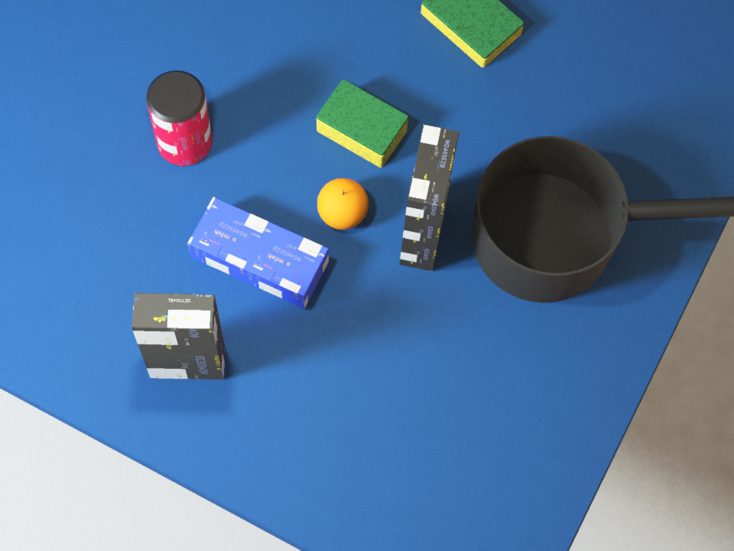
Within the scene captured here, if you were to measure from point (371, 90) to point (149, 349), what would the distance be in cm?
45.1

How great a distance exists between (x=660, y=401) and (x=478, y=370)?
0.759m

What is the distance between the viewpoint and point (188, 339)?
157.0 centimetres

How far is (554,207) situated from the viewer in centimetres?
178.6

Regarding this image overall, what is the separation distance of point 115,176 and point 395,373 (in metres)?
0.409

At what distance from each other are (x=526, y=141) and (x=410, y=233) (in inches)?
6.97

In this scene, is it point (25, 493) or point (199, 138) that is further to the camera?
point (25, 493)

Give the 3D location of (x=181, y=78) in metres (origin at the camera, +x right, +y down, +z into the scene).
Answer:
(-0.209, -0.222, 1.702)

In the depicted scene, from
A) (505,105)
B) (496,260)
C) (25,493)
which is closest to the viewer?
(496,260)

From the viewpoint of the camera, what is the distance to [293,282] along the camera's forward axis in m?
1.701

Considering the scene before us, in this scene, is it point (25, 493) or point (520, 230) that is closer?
point (520, 230)

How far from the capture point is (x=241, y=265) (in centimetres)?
170.6

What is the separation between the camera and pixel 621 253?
1.771 metres

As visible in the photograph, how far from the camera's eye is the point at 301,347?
1720 mm

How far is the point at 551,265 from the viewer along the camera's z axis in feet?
5.771

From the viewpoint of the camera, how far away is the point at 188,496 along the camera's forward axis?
91.20 inches

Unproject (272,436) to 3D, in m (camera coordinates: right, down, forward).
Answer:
(-0.105, 0.179, 1.682)
